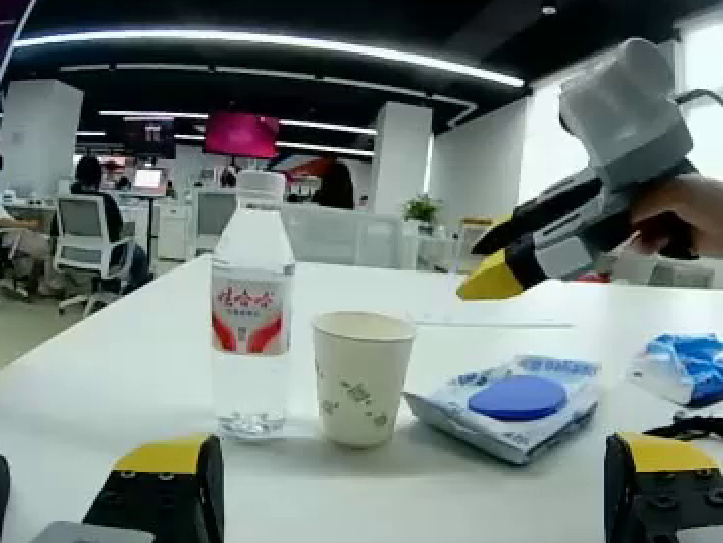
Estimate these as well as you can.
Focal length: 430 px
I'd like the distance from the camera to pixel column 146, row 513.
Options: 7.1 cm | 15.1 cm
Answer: 7.1 cm
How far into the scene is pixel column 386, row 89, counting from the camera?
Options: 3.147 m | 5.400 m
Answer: 5.400 m
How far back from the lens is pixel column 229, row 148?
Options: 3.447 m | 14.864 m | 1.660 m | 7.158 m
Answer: 3.447 m
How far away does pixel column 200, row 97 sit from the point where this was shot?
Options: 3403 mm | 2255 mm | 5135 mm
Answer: 5135 mm
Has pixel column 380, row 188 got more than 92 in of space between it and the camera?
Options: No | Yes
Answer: Yes
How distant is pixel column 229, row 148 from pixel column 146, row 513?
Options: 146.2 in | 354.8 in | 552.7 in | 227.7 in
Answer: 146.2 in
